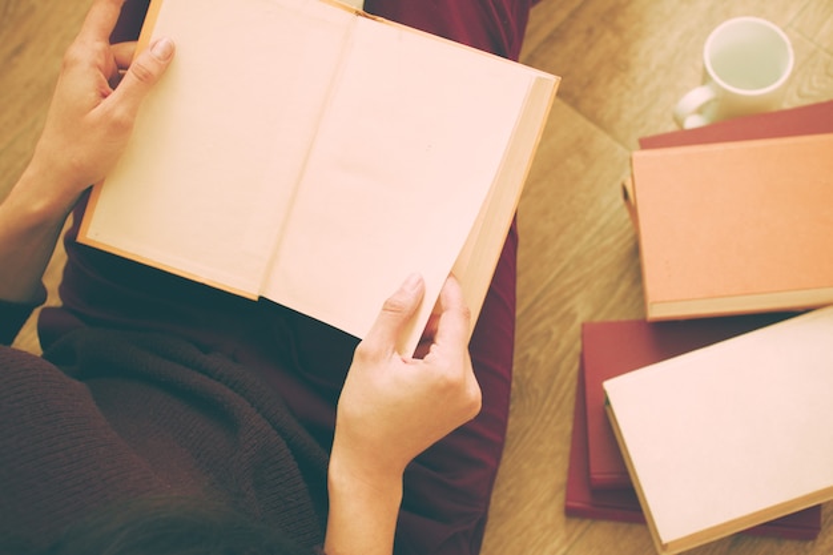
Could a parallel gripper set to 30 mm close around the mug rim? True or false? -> False
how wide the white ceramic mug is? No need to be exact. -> Close to 80 mm.
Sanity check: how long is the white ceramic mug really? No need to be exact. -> 114 mm end to end.
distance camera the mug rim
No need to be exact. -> It's 865 mm away.
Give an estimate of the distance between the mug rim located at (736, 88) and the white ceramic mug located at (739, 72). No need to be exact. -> 32 mm
